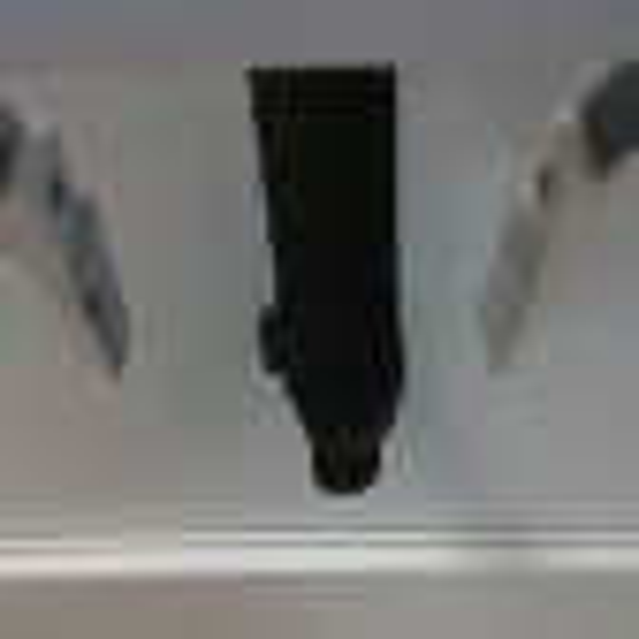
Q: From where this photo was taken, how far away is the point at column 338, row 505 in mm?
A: 311
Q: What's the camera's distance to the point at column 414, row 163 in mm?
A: 228
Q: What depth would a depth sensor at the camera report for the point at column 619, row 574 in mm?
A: 307
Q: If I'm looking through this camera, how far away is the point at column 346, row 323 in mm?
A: 174
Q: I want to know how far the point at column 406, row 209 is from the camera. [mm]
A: 237
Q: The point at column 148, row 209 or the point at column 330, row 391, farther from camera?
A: point at column 148, row 209
